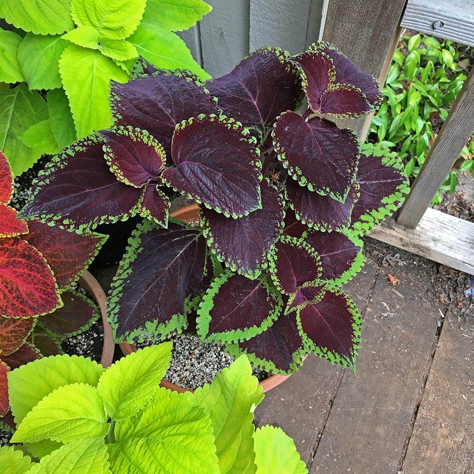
how big is the lime green leaf at column 65, row 416 lengthwise 10.3 cm, roughly.
Depth of the lime green leaf at column 65, row 416 from the viewer? It's about 72.7 cm away.
Does the terracotta pot at column 165, row 383 surpass 60 cm in width? True or false? False
Ignore everything else; how wide is the lime green leaf at column 65, row 416? It's about 5.7 cm across.
Which is more close to camera, the terracotta pot at column 165, row 383 or the purple leaf with green edge at column 81, row 190? I'd say the purple leaf with green edge.
What gripper opening do I need for the purple leaf with green edge at column 81, row 190? The purple leaf with green edge at column 81, row 190: about 9.9 cm.
